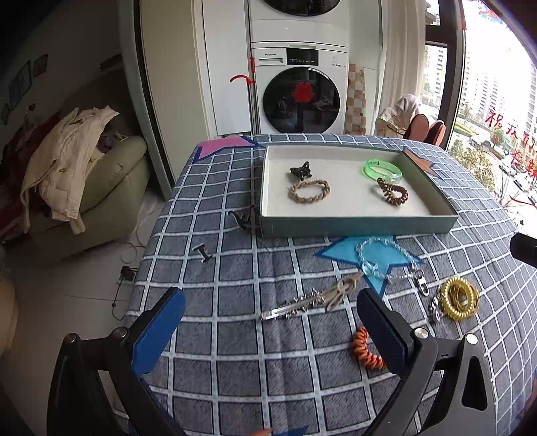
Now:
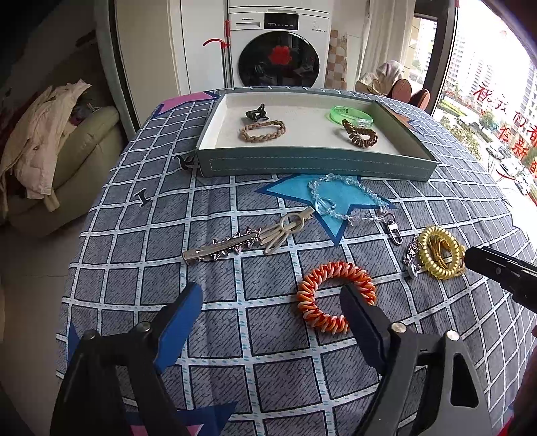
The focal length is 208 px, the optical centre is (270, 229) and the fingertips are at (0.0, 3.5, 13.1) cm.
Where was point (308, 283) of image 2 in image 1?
[362, 333]
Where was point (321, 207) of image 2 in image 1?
[367, 268]
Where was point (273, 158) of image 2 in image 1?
[325, 224]
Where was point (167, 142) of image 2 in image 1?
[217, 194]
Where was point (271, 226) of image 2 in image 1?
[330, 288]
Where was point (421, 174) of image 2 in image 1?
[444, 228]
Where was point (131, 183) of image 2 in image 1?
[187, 235]
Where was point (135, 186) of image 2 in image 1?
[192, 240]
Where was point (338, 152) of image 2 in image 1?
[380, 219]
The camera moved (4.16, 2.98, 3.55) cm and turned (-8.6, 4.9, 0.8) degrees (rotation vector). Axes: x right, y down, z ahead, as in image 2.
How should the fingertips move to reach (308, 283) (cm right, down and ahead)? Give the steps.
Match in image 1: (362, 333)
Lens distortion: too large to triangulate
Estimated depth: about 13.4 cm
Right of the camera = (x - centre x) * depth / focal length = (308 - 270) * 13.4 / 208 = 2.4 cm
Down from the camera = (y - centre y) * depth / focal length = (283 - 229) * 13.4 / 208 = 3.5 cm
From the fingertips = (right, down, depth) - fingertips = (2.4, 3.5, 13.4) - (0.0, 3.5, 13.1) = (2.4, 0.0, 0.3) cm
Between the fingers? maybe
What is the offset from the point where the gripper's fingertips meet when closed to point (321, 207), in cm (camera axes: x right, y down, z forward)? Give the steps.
Match in image 1: (367, 268)
Lens distortion: too large to triangulate
Estimated depth: about 18.2 cm
Right of the camera: about 4.6 cm
Down from the camera: about -2.0 cm
From the fingertips = (right, down, depth) - fingertips = (4.6, -2.0, 18.2) - (0.0, 3.5, 13.1) = (4.6, -5.5, 5.1) cm
Between the fingers? no
